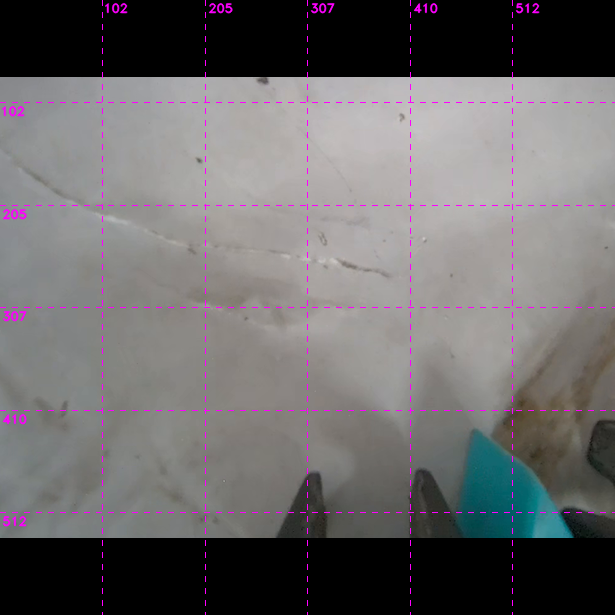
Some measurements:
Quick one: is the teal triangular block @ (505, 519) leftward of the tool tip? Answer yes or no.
No.
